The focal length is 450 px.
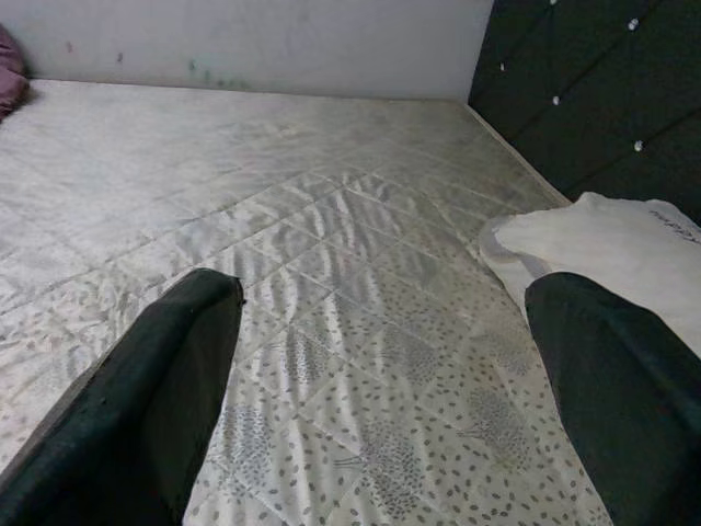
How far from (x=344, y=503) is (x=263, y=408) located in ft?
0.44

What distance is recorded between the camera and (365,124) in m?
1.15

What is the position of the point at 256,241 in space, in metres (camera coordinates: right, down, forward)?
(-0.154, -0.029, 0.731)

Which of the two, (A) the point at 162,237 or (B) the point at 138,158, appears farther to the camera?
(B) the point at 138,158

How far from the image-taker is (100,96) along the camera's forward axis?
3.574 ft

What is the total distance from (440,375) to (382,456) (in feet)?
0.45

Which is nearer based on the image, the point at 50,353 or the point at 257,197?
the point at 50,353

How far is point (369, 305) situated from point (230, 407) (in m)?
0.24

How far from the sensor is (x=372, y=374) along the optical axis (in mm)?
553

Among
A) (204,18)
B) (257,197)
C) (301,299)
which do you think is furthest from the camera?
(204,18)

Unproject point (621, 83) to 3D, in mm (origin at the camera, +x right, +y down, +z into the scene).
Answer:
(492, -321, 817)

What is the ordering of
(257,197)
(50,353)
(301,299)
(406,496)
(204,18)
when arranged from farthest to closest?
(204,18) → (257,197) → (301,299) → (50,353) → (406,496)

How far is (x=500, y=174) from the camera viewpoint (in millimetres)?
1017

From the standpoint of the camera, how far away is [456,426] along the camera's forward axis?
20.16 inches

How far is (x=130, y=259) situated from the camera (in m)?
0.66

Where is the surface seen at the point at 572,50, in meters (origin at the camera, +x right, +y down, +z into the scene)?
(0.457, -0.432, 0.928)

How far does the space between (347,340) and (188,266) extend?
0.869ft

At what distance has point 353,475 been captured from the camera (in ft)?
1.49

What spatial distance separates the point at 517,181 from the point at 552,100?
193 millimetres

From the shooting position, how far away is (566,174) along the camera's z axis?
957 mm

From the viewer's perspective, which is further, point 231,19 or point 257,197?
point 231,19

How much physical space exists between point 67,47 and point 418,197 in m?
0.96

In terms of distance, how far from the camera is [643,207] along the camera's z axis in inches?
25.79
